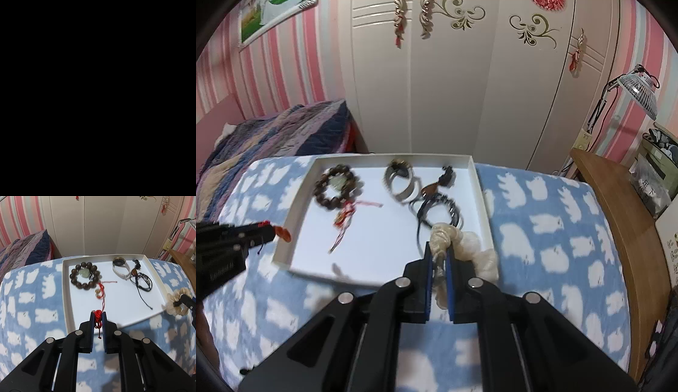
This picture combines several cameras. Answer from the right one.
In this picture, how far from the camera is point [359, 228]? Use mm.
275 mm

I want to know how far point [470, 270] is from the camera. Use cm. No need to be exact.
9 cm

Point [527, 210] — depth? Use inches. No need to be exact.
12 in

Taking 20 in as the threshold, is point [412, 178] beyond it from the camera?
nope

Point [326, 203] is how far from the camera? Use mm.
282 mm

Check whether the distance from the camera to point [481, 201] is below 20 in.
yep

